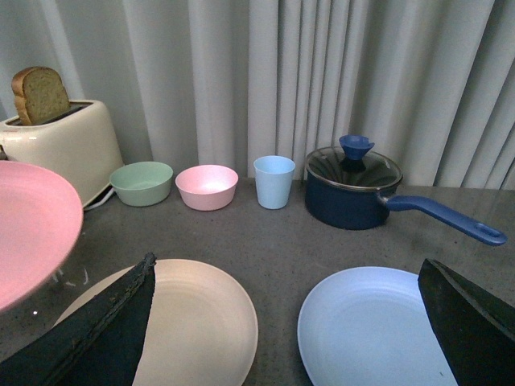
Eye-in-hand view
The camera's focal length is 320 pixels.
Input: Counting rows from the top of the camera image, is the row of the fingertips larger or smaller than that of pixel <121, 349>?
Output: smaller
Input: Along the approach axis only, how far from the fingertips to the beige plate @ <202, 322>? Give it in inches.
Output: about 6.8 in
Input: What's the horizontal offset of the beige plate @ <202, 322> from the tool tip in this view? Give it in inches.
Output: left: 2.9 in
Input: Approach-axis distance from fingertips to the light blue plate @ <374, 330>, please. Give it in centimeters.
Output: about 17.0 cm
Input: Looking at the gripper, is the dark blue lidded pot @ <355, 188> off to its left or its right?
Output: right
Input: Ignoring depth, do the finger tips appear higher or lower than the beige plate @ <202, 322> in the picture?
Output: higher
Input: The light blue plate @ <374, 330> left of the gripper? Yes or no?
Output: no
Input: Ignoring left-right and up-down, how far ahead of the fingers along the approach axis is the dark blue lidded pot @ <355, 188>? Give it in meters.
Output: about 0.363 m
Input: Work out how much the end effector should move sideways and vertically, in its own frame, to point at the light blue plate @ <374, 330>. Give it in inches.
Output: right: 5.1 in, down: 10.0 in
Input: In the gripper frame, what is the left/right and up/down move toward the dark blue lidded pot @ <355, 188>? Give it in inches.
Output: right: 5.6 in, down: 6.6 in
